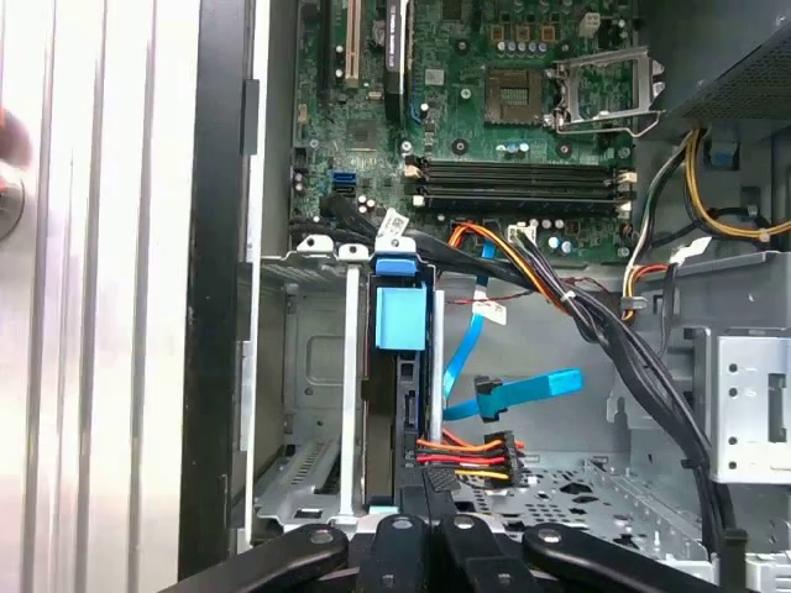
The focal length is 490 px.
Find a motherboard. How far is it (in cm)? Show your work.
Position in the image: (427, 98)
Opposite edges: (295, 123), (626, 133)
Size in pixels = √((626 - 295)² + (133 - 123)²) = 331 px
True size ≈ 23.0 cm
Distance = focal length × true size / size in pixels = 490 × 23.0 / 331 = 34.0 cm
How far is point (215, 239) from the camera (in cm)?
18.2
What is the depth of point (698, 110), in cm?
31.0
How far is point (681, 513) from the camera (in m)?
0.274
